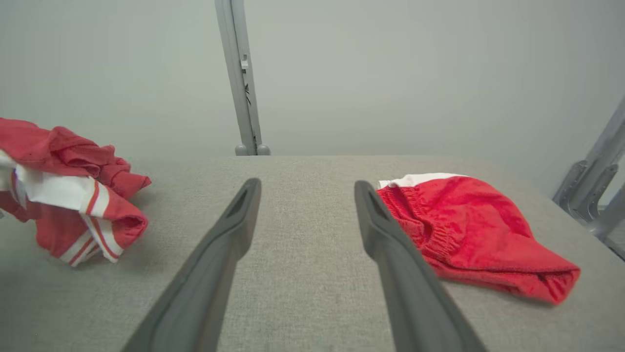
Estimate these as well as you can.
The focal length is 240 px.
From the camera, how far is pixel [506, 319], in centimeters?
18.8 cm
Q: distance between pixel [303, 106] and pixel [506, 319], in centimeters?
59.4 cm
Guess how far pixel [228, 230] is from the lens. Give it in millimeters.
76 mm
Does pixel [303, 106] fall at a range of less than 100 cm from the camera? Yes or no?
yes
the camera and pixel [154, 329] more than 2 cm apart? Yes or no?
yes
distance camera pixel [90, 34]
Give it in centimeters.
58.1 cm
